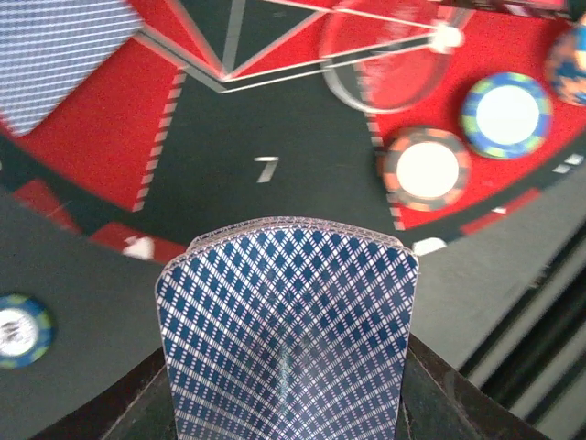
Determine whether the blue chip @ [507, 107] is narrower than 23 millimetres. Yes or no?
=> no
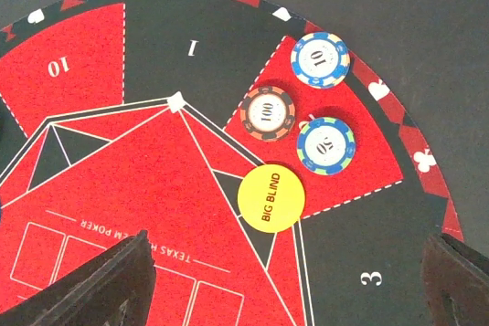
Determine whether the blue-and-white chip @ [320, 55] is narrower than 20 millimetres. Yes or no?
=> no
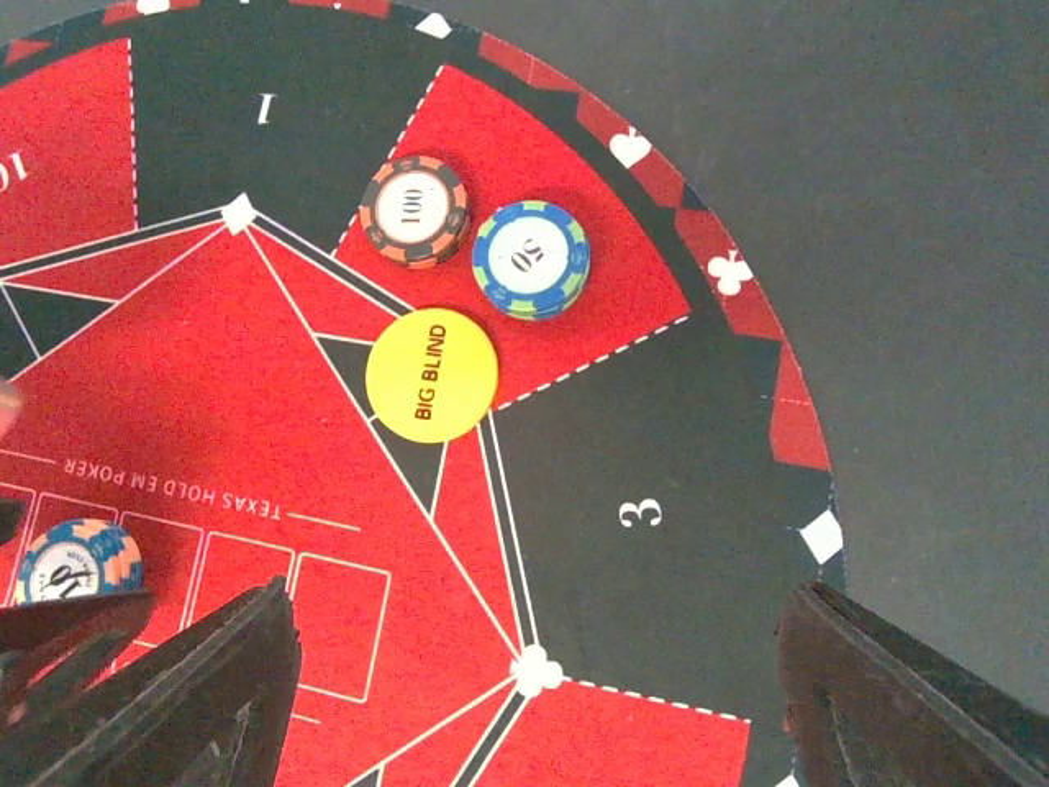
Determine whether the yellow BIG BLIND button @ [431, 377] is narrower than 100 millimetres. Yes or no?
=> yes
